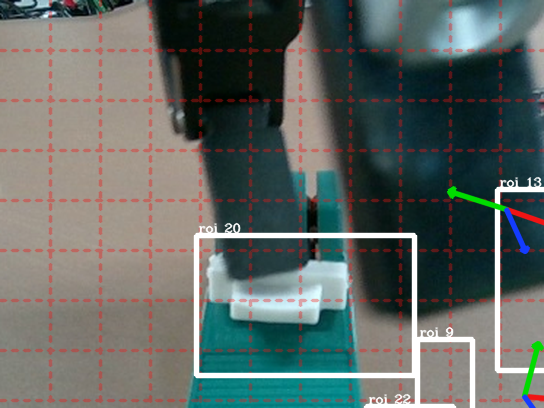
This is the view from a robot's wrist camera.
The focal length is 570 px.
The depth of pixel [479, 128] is 8.0 cm.
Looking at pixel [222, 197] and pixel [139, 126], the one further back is pixel [139, 126].
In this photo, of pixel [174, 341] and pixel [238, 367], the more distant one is pixel [174, 341].
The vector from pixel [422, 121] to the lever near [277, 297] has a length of 8.3 cm.
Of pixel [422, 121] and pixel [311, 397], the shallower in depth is pixel [422, 121].
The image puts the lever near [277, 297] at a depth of 15.1 cm.
